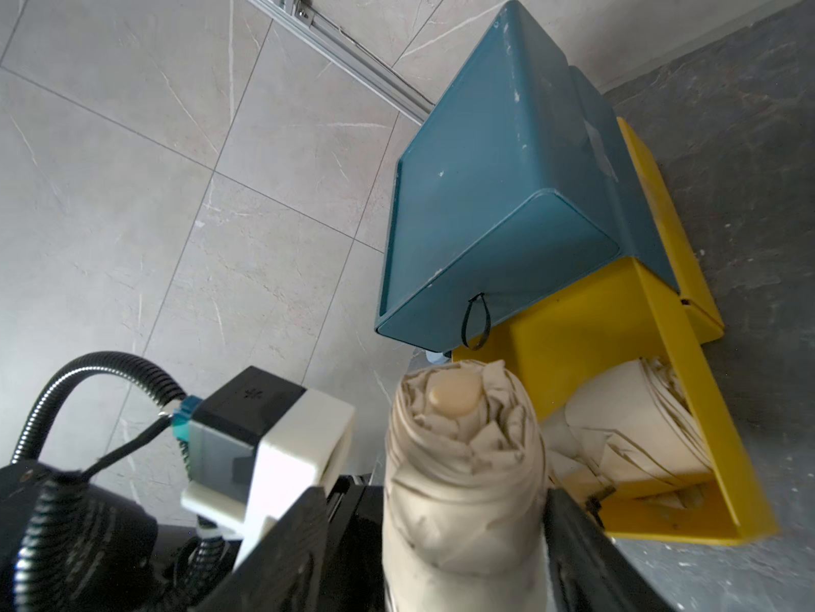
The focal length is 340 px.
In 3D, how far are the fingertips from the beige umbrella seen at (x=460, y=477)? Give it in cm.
1.7 centimeters
